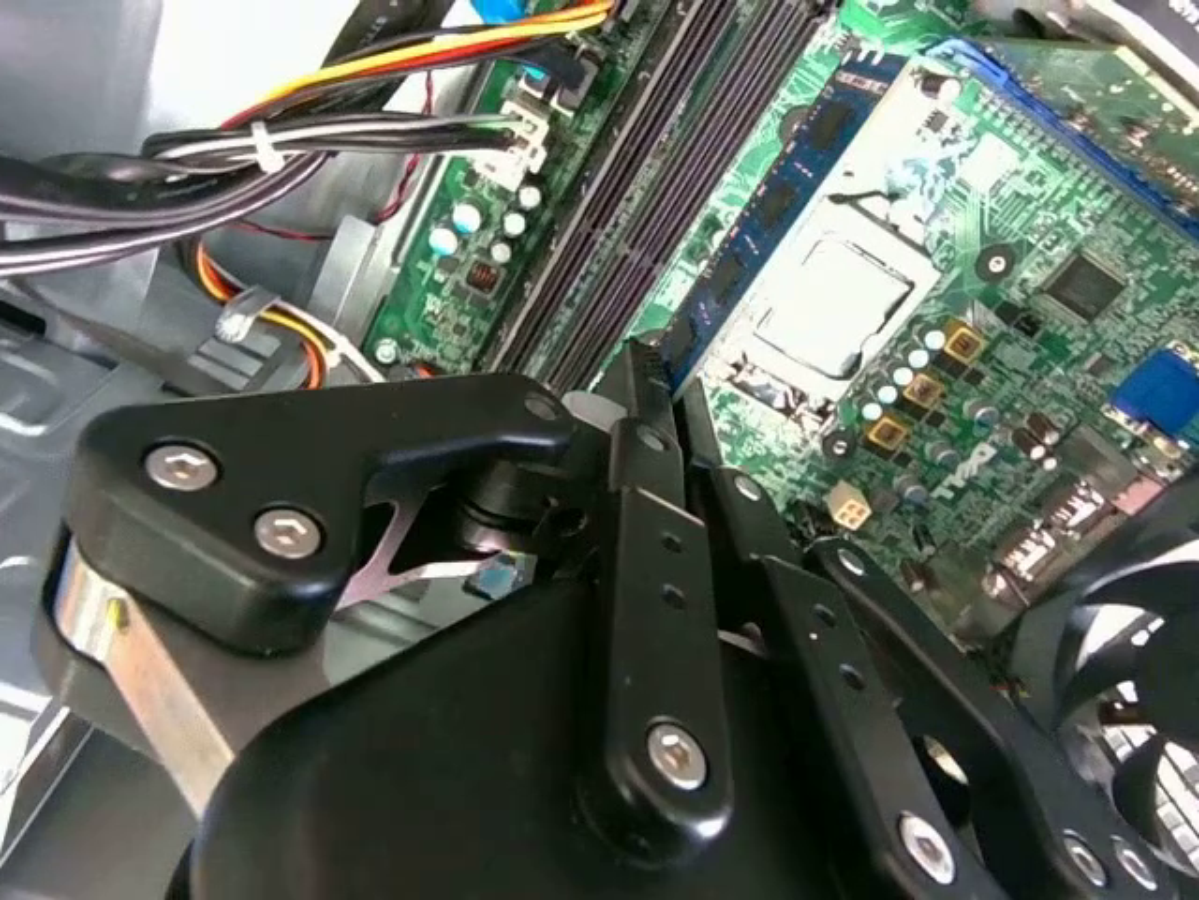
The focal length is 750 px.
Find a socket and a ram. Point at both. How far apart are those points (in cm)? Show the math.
Socket: at (832, 300), depth ≈ 22.3 cm
Ram: at (780, 214), depth ≈ 15.3 cm
Difference across the image ≈ 3.3 cm
Depth difference = 22.3 − 15.3 = 7.0 cm
Total distance = √(difference across the image² + depth difference²) = √(3.3² + 7.0²) = 7.7 cm
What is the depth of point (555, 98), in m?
0.189
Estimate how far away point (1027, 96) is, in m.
0.189
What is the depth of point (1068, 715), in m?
0.208
